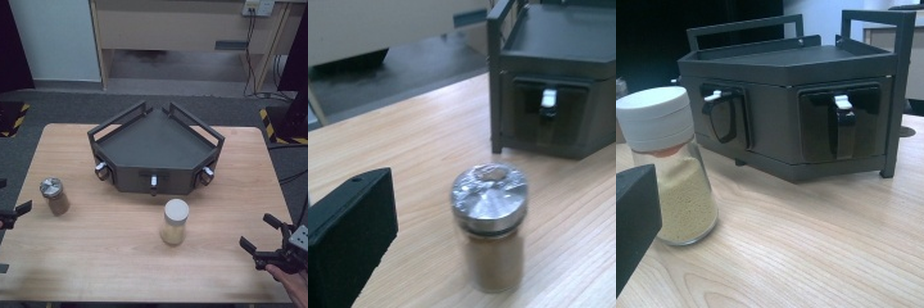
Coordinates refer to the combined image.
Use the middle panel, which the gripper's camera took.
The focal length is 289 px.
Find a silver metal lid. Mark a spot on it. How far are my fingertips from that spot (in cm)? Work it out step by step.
Where the fingertips would meet: at (526, 176), depth ~ 11.2 cm
Silver metal lid: at (489, 226), depth ~ 19.3 cm
Ahead = object depth - fingertip depth = 19.3 - 11.2 = 8.1 cm
Right of the fingertips ~ -1.7 cm
Down from the fingertips ~ 3.9 cm
Total distance = sqrt(ahead**2 + right**2 + down**2) = sqrt(8.1**2 + (-1.7)**2 + 3.9**2) = 9.1 cm
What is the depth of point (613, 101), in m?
0.325
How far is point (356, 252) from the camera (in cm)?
6.9
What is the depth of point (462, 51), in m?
2.382
